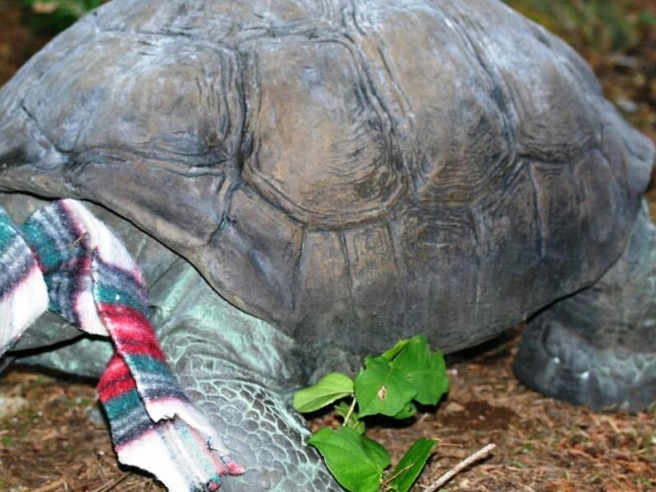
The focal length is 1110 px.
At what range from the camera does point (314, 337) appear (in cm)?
345

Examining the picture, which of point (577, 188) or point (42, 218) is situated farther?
point (577, 188)

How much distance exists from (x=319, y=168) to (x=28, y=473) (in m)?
1.44

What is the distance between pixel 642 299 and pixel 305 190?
1.60 m

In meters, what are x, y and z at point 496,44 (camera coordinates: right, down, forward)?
(0.59, -0.71, 3.90)

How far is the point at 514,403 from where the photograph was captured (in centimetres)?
428

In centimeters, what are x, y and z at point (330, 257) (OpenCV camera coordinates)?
(1, 4, 338)

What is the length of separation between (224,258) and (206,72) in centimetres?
61

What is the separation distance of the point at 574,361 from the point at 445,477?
110 centimetres

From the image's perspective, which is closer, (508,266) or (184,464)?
(184,464)

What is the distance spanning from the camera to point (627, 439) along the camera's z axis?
4098 mm

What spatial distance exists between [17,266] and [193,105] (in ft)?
2.36

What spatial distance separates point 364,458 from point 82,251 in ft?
3.39

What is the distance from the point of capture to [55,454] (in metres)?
3.82

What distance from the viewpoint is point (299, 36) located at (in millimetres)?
3559

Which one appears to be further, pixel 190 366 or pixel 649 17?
pixel 649 17

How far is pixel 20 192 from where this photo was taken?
3.56 m

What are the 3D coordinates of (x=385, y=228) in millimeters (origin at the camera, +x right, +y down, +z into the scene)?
(177, -55, 3468)

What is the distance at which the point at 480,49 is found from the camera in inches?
151

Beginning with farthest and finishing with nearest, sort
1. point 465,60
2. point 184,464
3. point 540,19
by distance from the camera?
point 540,19
point 465,60
point 184,464

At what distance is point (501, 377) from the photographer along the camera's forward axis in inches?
177

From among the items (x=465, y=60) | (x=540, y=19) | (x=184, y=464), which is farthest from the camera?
(x=540, y=19)

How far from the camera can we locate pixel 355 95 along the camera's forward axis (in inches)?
138
